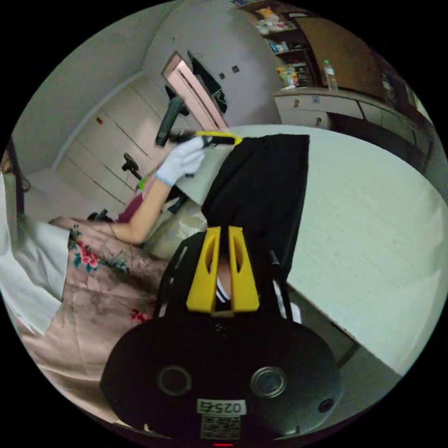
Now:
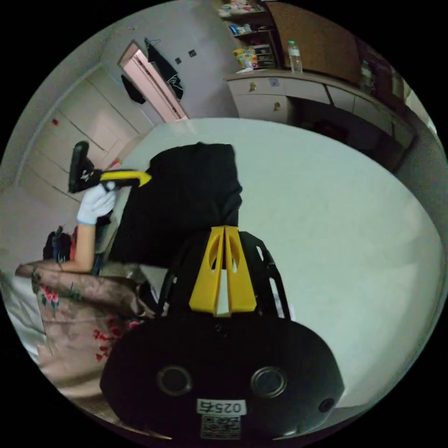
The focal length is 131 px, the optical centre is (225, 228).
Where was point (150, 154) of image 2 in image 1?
[223, 148]
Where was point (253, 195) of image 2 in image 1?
[336, 175]
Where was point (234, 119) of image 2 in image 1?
[300, 126]
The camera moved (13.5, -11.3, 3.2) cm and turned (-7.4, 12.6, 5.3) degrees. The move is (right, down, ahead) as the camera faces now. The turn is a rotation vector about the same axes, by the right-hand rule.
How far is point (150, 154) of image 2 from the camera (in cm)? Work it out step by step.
In image 1: (223, 148)
Lens distortion: too large to triangulate
Estimated depth: about 40.0 cm
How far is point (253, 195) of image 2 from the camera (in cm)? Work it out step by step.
In image 1: (336, 175)
Lens distortion: too large to triangulate
Estimated depth: about 21.1 cm
